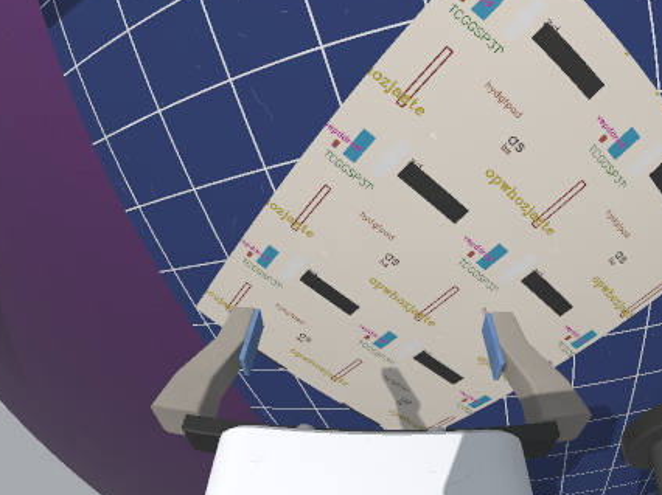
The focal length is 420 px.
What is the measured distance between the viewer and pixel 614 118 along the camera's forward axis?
0.509 ft

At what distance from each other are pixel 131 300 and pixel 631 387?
5.022 ft

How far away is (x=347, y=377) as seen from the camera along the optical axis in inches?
11.65

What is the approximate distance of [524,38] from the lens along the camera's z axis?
15.0 centimetres

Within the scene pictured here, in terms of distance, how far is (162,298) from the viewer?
1.370 m

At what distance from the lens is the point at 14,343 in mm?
2101

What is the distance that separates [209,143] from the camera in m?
0.218

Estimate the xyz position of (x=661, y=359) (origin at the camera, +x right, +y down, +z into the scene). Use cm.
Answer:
(22.7, 8.1, 22.0)

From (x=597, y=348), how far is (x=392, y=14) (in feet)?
0.765

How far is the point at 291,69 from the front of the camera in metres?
0.185

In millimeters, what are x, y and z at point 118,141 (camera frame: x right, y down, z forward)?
(-133, -64, 233)

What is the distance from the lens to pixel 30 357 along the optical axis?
6.960 feet

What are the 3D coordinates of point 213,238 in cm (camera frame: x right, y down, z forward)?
(-7.3, -0.6, 25.4)

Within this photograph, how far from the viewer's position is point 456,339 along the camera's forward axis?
250mm
